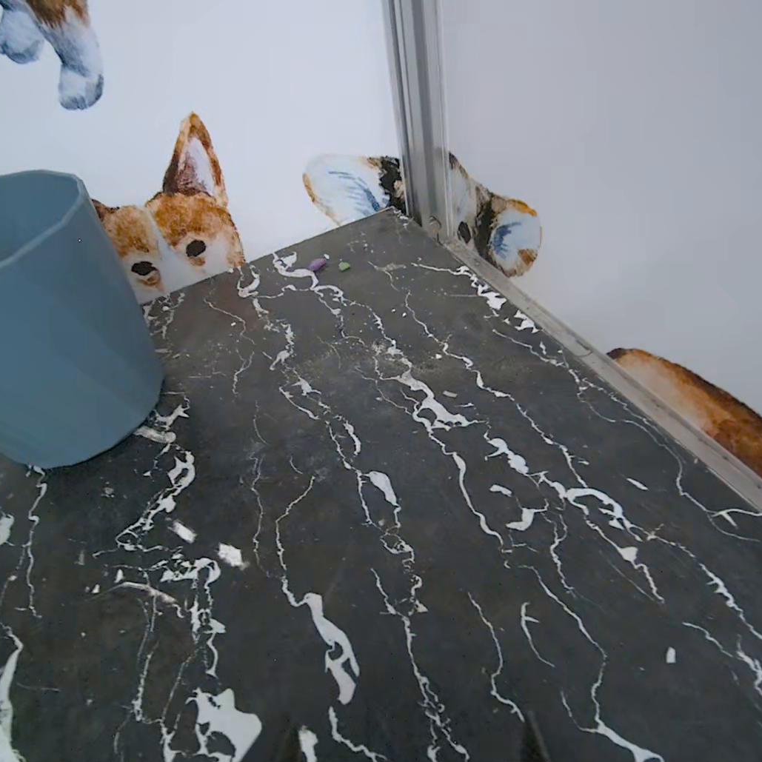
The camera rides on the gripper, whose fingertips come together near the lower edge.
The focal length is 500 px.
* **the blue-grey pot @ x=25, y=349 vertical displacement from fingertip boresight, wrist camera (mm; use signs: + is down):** -19
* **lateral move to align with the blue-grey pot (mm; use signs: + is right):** -195
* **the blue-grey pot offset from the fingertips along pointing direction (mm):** 178
